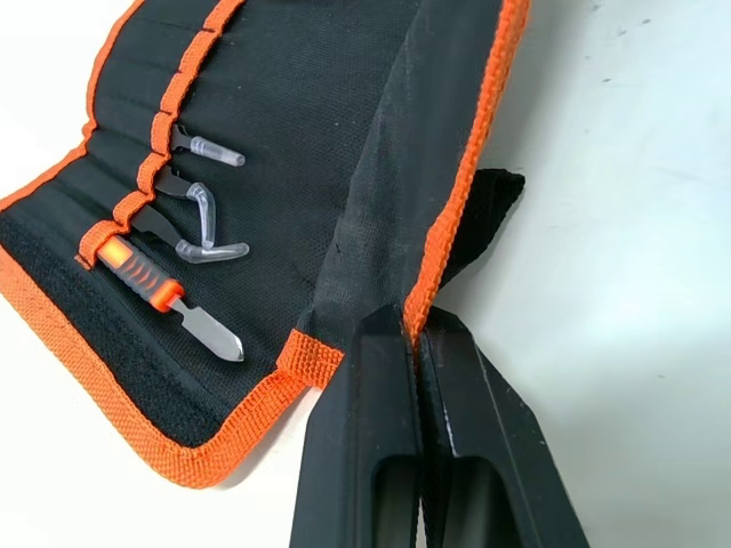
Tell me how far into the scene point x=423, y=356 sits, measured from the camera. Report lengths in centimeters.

Depth: 7.3 centimeters.

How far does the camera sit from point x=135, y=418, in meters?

Point x=135, y=418 sits about 0.114 meters away.

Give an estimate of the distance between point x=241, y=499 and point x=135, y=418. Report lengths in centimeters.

Somewhere around 3.4 centimeters.

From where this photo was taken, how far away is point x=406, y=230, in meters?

About 0.100 meters.

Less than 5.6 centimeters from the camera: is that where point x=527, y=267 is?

No.

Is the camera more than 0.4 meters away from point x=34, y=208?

No.

